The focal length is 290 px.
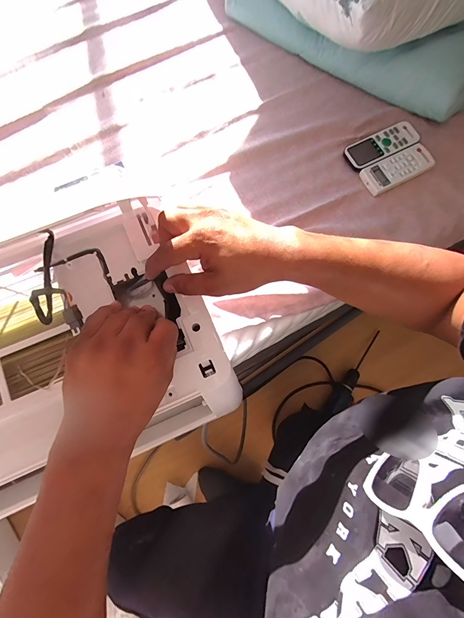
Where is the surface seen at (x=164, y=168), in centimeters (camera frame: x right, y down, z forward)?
(-13.0, -27.1, 56.8)

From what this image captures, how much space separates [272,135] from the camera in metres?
0.58

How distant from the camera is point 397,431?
37.2cm

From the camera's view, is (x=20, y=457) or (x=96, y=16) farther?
(x=96, y=16)

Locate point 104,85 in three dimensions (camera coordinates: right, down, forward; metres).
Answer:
(-0.268, -0.470, 0.618)

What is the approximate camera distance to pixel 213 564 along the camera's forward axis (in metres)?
0.55

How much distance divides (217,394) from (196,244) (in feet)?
0.58

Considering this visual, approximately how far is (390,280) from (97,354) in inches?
11.76

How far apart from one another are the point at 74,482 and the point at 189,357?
0.484 feet

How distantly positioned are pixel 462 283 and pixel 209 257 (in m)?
0.26

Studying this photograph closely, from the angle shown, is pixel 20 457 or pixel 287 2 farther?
pixel 287 2

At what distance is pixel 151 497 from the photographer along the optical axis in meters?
0.95

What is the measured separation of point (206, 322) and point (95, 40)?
0.73m

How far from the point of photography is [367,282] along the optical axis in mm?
324

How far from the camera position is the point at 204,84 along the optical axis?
2.031 feet

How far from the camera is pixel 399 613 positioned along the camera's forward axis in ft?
0.62

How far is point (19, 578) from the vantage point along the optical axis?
207mm

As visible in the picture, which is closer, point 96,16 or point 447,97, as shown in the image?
point 447,97

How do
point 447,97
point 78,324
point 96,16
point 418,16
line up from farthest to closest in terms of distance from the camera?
1. point 96,16
2. point 447,97
3. point 418,16
4. point 78,324

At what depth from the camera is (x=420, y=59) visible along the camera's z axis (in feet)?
1.76

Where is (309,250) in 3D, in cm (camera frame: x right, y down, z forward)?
(7.8, -5.9, 29.7)

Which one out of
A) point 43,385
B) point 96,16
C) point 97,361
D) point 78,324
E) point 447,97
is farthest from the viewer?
point 96,16

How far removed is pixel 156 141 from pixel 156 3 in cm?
37.0
